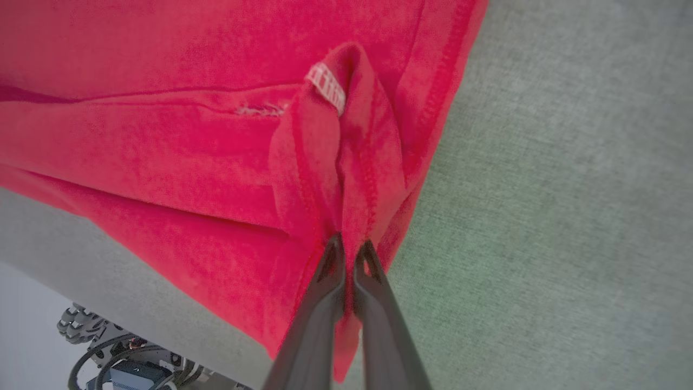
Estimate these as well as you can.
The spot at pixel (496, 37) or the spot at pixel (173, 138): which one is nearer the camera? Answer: spot at pixel (496, 37)
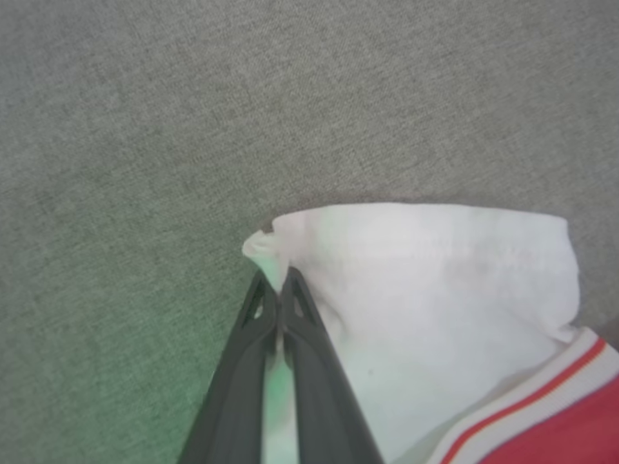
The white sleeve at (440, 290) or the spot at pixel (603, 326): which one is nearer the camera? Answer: white sleeve at (440, 290)
